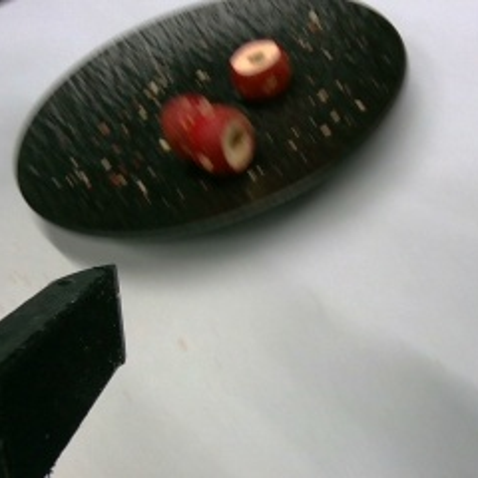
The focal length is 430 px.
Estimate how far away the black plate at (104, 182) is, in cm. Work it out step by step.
Real size ≈ 19.9 cm
Edges: (21, 185), (402, 45)
Size in the image = √((402 - 21)² + (185 - 45)²) = 406 px
Depth = focal length × real size / size in the image = 430 × 19.9 / 406 = 21.1 cm
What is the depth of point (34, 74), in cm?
33.8
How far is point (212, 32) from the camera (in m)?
0.281
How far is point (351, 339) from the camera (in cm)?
15.0
